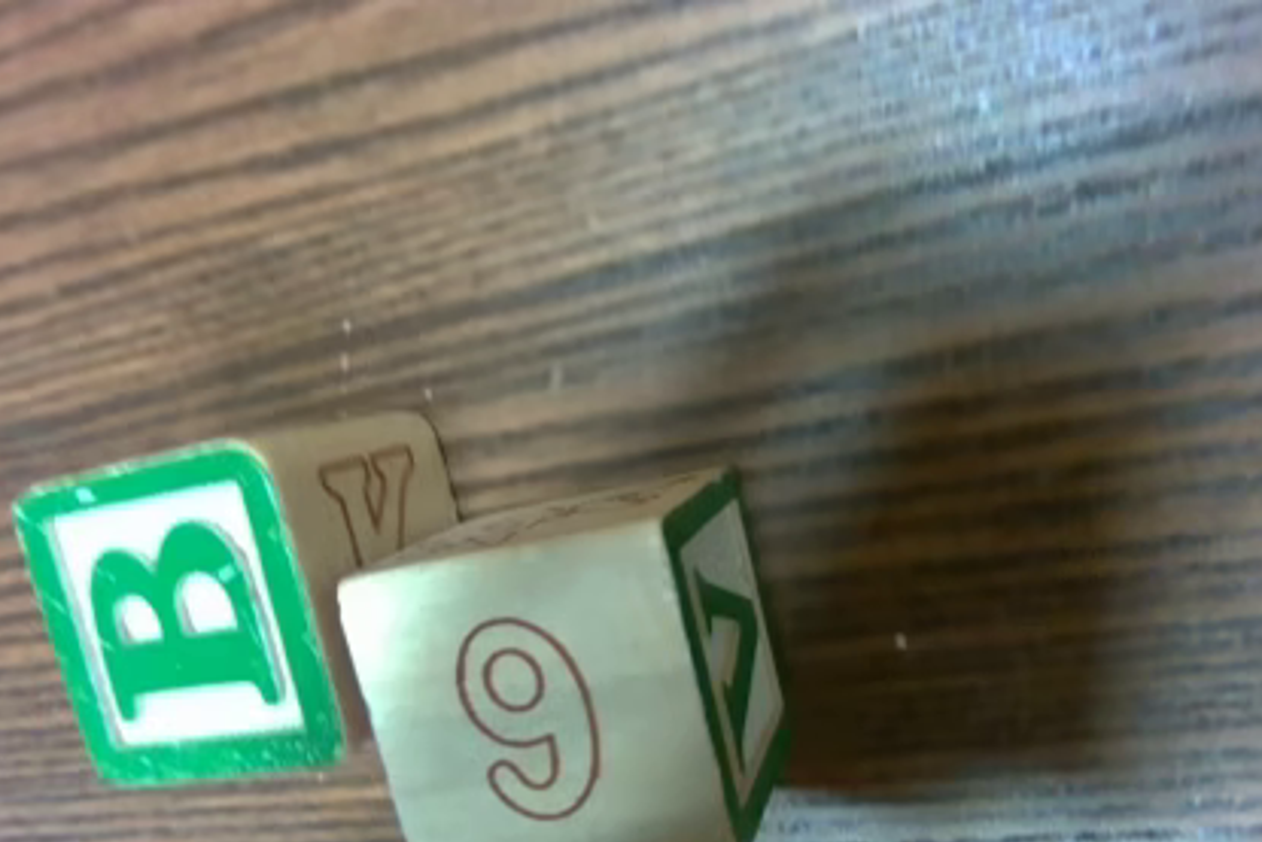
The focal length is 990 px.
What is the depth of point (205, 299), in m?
0.115
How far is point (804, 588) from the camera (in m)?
0.104
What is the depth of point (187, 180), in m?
0.113
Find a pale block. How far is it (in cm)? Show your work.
Pixel: (193, 545)
Edge pixels: (219, 443), (293, 766)
Size in the image = √((293 - 219)² + (766 - 443)²) = 331 px
Real size ≈ 2.9 cm
Distance from the camera = focal length · real size / size in the image = 990 · 2.9 / 331 = 8.7 cm
